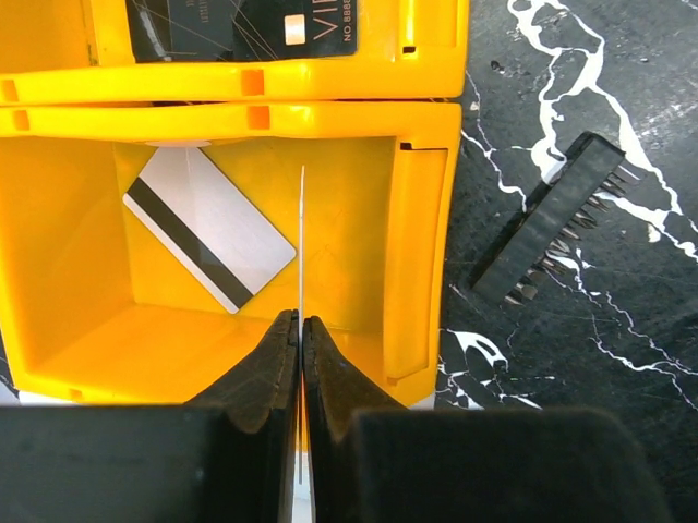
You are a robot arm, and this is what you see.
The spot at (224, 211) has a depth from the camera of 22.9 cm.
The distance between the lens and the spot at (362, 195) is 21.2 cm.
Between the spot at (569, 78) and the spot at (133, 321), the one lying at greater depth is the spot at (133, 321).
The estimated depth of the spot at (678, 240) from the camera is 19.7 cm.
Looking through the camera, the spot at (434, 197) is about 17.5 cm away.
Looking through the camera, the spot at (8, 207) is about 17.4 cm away.
